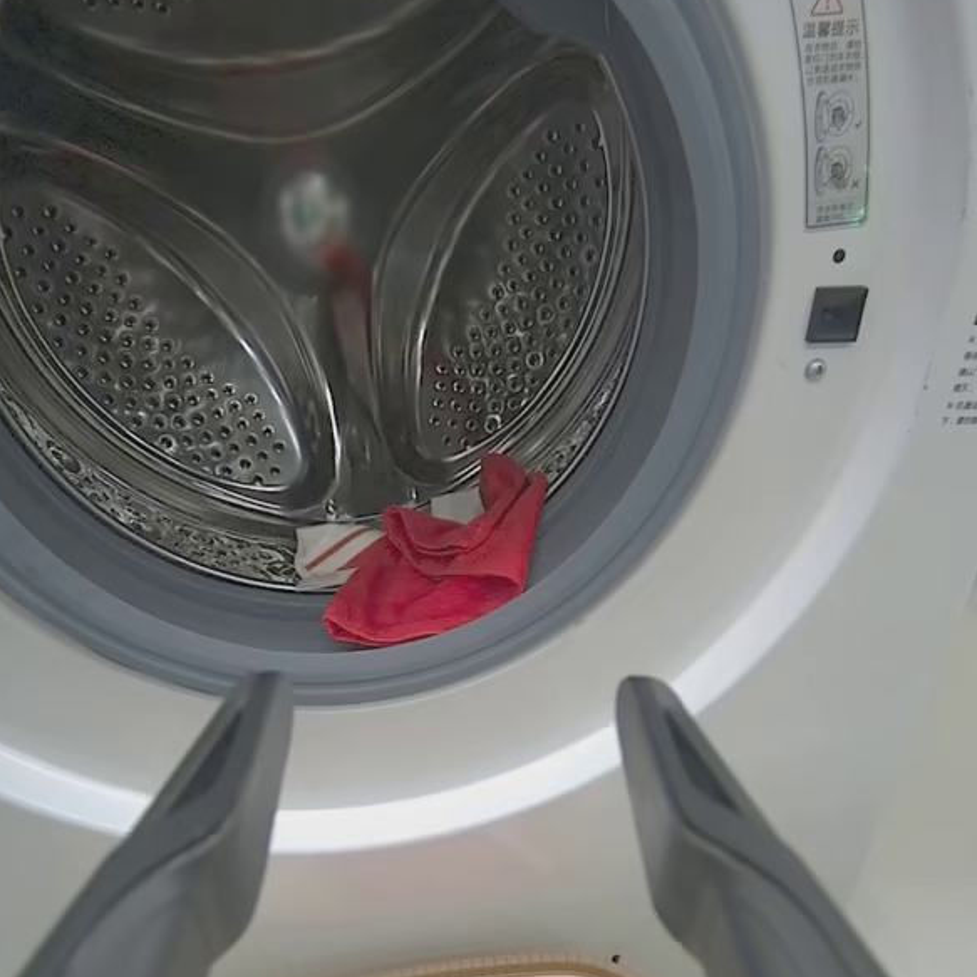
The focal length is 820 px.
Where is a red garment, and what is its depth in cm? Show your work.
Position in the image: (441, 568)
Endpoints: (325, 621), (542, 505)
Size in the image = √((542 − 325)² + (621 − 505)²) = 246 px
True size ≈ 10.3 cm
Distance = focal length × true size / size in the image = 820 × 10.3 / 246 = 34.3 cm
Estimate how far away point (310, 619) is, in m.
0.34
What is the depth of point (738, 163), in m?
0.25
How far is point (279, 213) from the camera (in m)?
0.48
